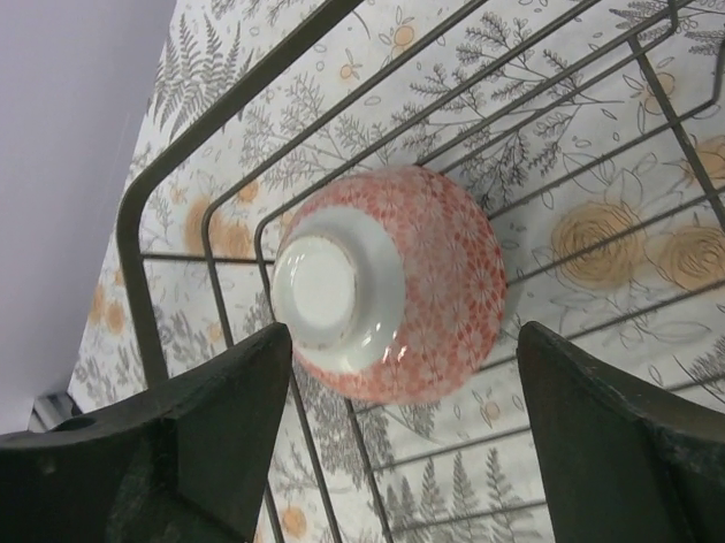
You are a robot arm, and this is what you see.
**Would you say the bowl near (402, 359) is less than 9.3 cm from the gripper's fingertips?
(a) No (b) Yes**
(b)

